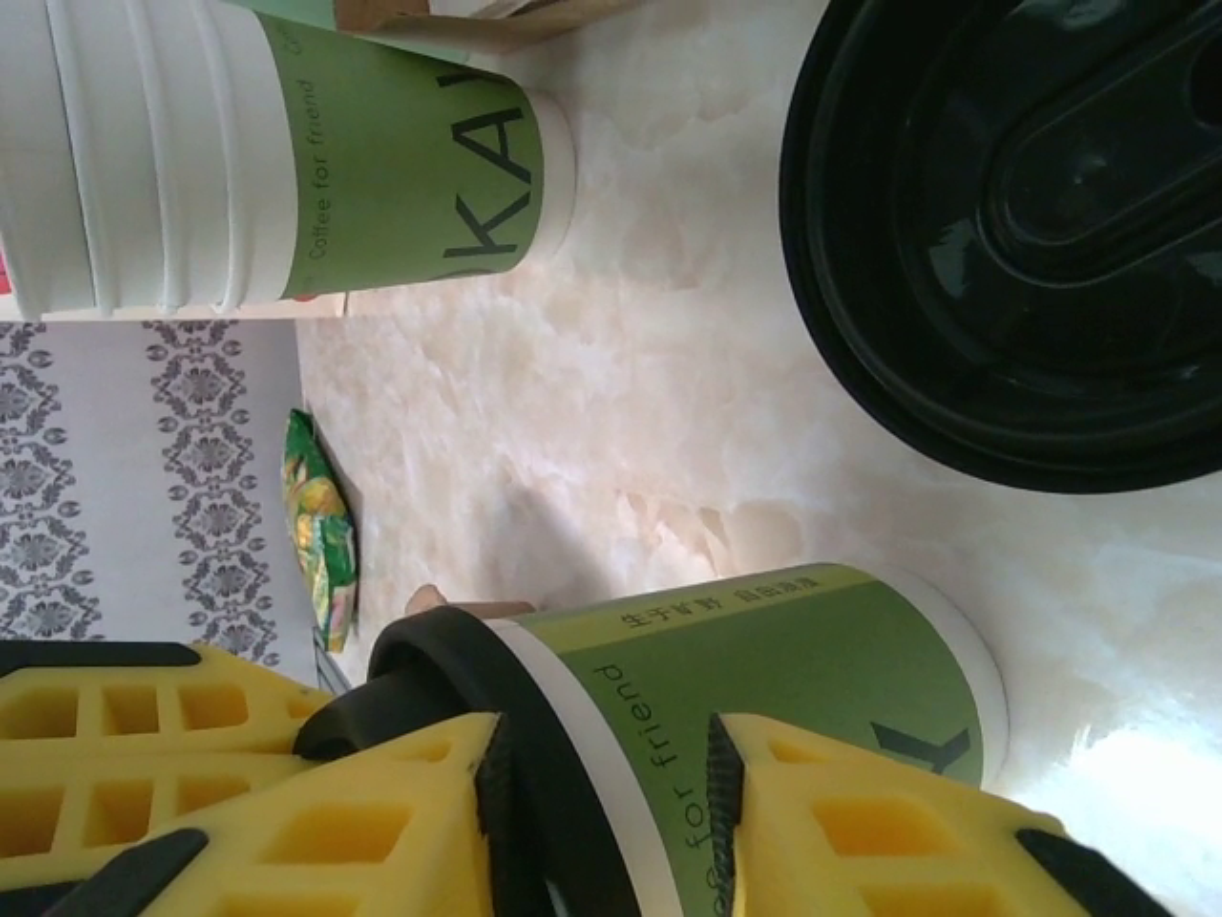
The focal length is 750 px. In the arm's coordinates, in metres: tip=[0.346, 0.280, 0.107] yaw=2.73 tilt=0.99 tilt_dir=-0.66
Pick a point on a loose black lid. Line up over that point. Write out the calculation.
Loose black lid: pixel (1012, 230)
Where the gripper would land: (1026, 576)
Error right in the image ≈ -0.001 m
Error up in the image ≈ 0.064 m
Image right, in the arm's axes = (cos(yaw), sin(yaw)) = (cos(2.73), sin(2.73)) = (-0.916, 0.400)
Image up, in the arm's axes = (-sin(yaw), cos(yaw)) = (-0.400, -0.916)
Move = error right × image right + error up × image up = -0.001 × (-0.916, 0.400) + 0.064 × (-0.400, -0.916) = (-0.025, -0.059) m
Target = tip + move = (0.346, 0.280) + (-0.025, -0.059) = (0.321, 0.221) m
Distance to move = √((-0.025)² + (-0.059)²) = 0.064 m
Lined up before moving (within 0.02 m)? 0.064 ≥ 0.02, so no
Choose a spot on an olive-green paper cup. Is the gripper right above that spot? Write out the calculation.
Olive-green paper cup: pixel (764, 661)
Where the gripper would land: (1026, 576)
Error right in the image ≈ -0.014 m
Error up in the image ≈ -0.006 m
Image right, in the arm's axes = (cos(yaw), sin(yaw)) = (cos(2.73), sin(2.73)) = (-0.916, 0.400)
Image up, in the arm's axes = (-sin(yaw), cos(yaw)) = (-0.400, -0.916)
Move = error right × image right + error up × image up = -0.014 × (-0.916, 0.400) + (-0.006) × (-0.400, -0.916) = (0.015, 0.000) m
Target = tip + move = (0.346, 0.280) + (0.015, 0.000) = (0.361, 0.280) m
Distance to move = √(0.015² + 0.000²) = 0.015 m
Lined up (within 0.02 m)? 0.015 < 0.02, so yes
